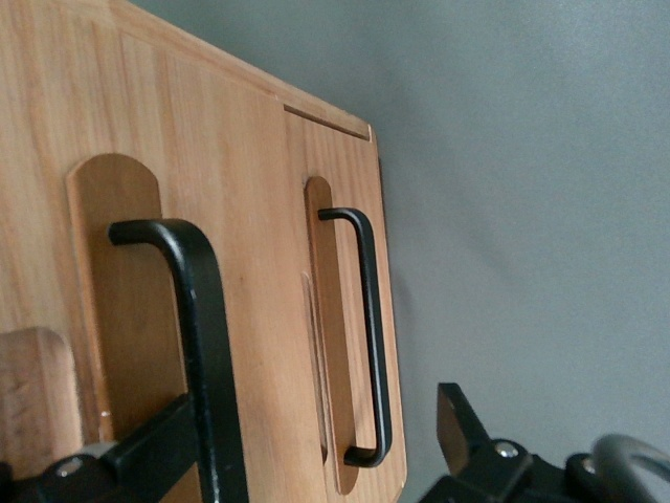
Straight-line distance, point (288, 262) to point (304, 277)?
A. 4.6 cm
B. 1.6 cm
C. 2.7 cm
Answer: B
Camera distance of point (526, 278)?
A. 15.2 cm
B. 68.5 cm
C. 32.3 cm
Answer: C
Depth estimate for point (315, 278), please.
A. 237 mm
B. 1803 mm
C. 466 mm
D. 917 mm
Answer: A
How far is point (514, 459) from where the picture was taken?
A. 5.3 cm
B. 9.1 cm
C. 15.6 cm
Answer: B
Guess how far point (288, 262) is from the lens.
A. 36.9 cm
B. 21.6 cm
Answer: B
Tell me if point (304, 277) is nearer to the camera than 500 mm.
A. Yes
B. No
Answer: A
